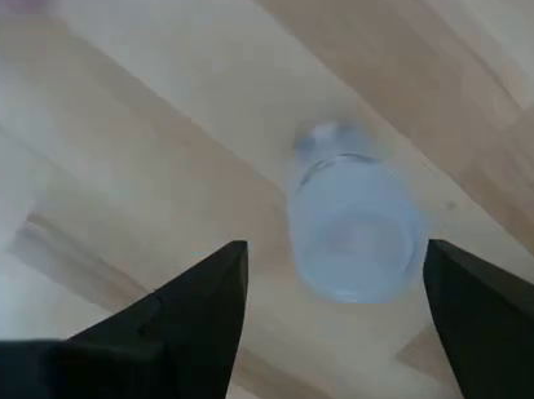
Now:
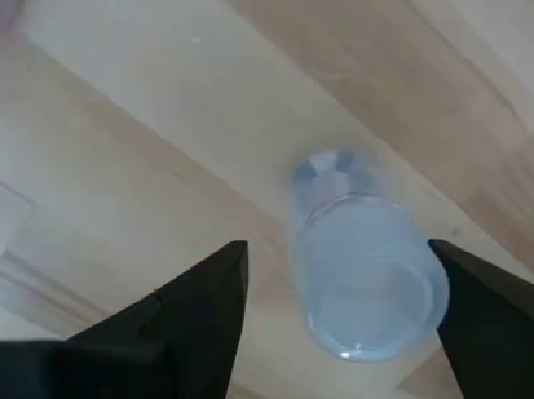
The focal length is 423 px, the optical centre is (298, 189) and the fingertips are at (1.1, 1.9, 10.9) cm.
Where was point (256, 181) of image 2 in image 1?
[261, 153]
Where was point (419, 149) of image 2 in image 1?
[416, 124]
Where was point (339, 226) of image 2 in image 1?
[331, 184]
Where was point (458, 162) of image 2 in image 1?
[453, 137]
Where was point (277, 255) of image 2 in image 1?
[278, 223]
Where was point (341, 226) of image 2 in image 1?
[333, 184]
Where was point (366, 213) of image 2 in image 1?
[357, 173]
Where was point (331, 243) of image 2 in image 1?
[321, 197]
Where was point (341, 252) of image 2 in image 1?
[329, 204]
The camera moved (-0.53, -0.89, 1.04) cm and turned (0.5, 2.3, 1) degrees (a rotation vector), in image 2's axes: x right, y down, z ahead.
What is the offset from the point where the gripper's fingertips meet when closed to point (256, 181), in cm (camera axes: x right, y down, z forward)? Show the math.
Same point in image 1: (261, 153)
Lens distortion: small
Without the rotation = (261, 153) rotated by (-0.5, -2.3, -1) degrees = (243, 157)
Disparity in y = 157 - 181 = -24 px
Pixels from centre = 157 - 189 = -32 px
Depth = (focal length × move down - pixels from centre × move ahead) / disparity = (423 × (-0.89) - (-32) × 1.04) / (-24) = (-376.47 - (-33.28)) / (-24) = -343.19 / (-24) = 14.3 cm
Right of the camera = (x - centre x) × depth / focal length = (256 - 298) × 14.3 / 423 = -1.4 cm
Down from the camera = (y - centre y) × depth / focal length = (181 - 189) × 14.3 / 423 = -0.3 cm
From the fingertips = (right, down, depth) - fingertips = (-1.4, -0.3, 14.3) - (1.1, 1.9, 10.9) = (-2.5, -2.2, 3.4) cm
If I closed now, would that point be between the fingertips? no
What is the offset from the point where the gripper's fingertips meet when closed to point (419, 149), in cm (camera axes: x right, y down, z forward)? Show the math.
Same point in image 1: (416, 124)
Lens distortion: small
Without the rotation = (416, 124) rotated by (-0.5, -2.3, -1) degrees = (397, 127)
Disparity in x = 397 - 419 = -22 px
Pixels from centre = 397 - 298 = 99 px
Depth = (focal length × move right - pixels from centre × move ahead) / disparity = (423 × (-0.53) - 99 × 1.04) / (-22) = (-224.19 - 102.96) / (-22) = -327.15 / (-22) = 14.9 cm
Right of the camera = (x - centre x) × depth / focal length = (419 - 298) × 14.9 / 423 = 4.3 cm
Down from the camera = (y - centre y) × depth / focal length = (149 - 189) × 14.9 / 423 = -1.4 cm
From the fingertips = (right, down, depth) - fingertips = (4.3, -1.4, 14.9) - (1.1, 1.9, 10.9) = (3.2, -3.3, 4.0) cm
If I closed now, would that point be between the fingertips? no
